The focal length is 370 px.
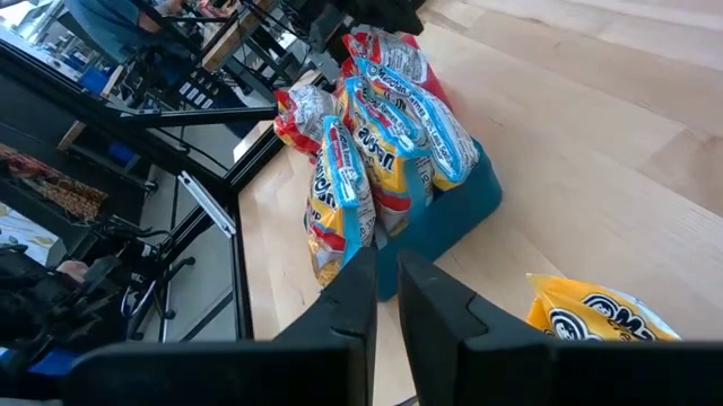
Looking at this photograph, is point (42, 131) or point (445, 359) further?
point (42, 131)

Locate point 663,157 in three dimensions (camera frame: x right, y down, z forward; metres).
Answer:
(0.226, -0.034, 0.269)

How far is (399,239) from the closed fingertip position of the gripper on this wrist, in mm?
208

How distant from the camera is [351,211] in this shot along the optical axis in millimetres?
277

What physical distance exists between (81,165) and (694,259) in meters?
4.633

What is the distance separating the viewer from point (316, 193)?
30.5 centimetres

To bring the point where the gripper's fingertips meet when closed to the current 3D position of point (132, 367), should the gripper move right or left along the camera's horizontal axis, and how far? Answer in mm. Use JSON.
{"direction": "left", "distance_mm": 32}

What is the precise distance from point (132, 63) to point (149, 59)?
87mm

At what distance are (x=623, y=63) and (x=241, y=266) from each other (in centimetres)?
54.8

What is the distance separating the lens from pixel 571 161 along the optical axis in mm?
315

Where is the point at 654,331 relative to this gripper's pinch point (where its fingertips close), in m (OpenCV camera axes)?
(0.112, 0.035, 0.041)

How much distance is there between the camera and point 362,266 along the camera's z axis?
0.088 m

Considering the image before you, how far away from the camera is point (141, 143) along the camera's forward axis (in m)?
0.628

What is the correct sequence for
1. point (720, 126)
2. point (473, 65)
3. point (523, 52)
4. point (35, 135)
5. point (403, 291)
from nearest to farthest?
point (403, 291), point (720, 126), point (523, 52), point (473, 65), point (35, 135)

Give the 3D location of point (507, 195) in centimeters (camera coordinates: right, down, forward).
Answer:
(13.8, -0.7, 33.9)

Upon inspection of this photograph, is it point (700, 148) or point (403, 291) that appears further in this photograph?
point (700, 148)

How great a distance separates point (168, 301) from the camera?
2.746m

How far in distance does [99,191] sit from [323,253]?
4330mm

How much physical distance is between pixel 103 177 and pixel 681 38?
4595mm

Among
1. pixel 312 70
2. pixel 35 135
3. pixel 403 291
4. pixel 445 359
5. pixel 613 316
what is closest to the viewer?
pixel 445 359

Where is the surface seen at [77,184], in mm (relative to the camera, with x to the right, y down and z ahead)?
(-2788, -183, 3597)

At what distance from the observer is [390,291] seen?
1.150 ft

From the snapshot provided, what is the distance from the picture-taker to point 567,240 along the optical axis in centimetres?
28.4

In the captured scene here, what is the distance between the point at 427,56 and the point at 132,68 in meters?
1.930

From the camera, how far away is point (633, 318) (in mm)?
152

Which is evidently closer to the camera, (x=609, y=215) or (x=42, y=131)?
(x=609, y=215)

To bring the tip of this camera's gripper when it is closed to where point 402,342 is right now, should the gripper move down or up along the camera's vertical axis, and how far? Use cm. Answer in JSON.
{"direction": "down", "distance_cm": 10.8}
